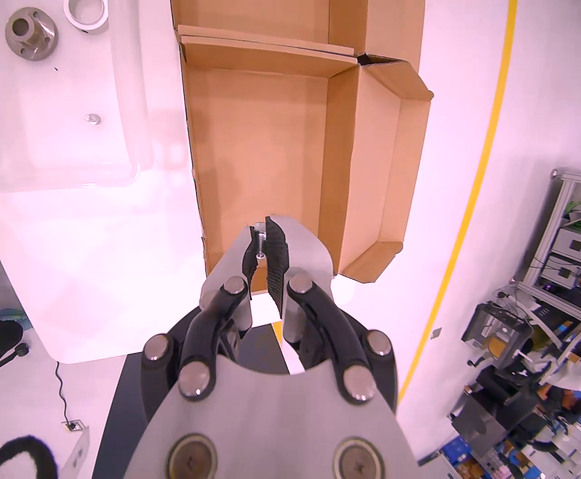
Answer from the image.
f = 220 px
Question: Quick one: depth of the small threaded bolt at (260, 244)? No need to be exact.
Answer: 13cm

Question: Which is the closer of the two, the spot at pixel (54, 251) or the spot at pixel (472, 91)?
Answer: The spot at pixel (54, 251)

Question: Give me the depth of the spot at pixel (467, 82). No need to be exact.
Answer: 115cm

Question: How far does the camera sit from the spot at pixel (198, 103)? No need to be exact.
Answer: 28cm

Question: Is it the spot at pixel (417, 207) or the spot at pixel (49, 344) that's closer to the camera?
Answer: The spot at pixel (49, 344)

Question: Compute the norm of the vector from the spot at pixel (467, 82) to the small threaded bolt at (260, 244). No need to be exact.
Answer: 177cm

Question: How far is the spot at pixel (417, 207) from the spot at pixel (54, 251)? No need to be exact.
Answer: 166cm

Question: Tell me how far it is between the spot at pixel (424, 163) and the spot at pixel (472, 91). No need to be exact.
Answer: 52cm

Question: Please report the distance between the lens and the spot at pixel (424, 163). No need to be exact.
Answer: 128cm

